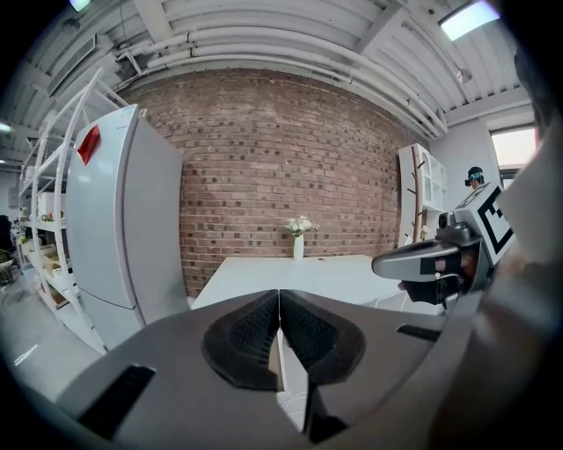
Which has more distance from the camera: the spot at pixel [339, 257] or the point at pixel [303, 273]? The spot at pixel [339, 257]
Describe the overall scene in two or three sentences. A wide-angle view shows a room with a brick wall, a white table and a tall pale cabinet or refrigerator on the left. White shelving stands at the far left, and pipes run under a white ceiling. Dark gripper jaws fill the bottom centre, and another gripper-like device with a black-and-white marker is on the right.
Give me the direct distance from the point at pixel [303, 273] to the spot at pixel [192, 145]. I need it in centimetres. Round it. 128 cm
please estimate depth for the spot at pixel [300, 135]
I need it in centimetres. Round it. 101 cm
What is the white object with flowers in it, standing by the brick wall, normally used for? Holding flowers
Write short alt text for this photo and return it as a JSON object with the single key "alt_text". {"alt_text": "Fisheye view past dark gripper jaws toward a white table with a vase of flowers in front of a brick wall"}
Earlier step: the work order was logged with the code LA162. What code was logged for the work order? The work order was logged with the code LA162.
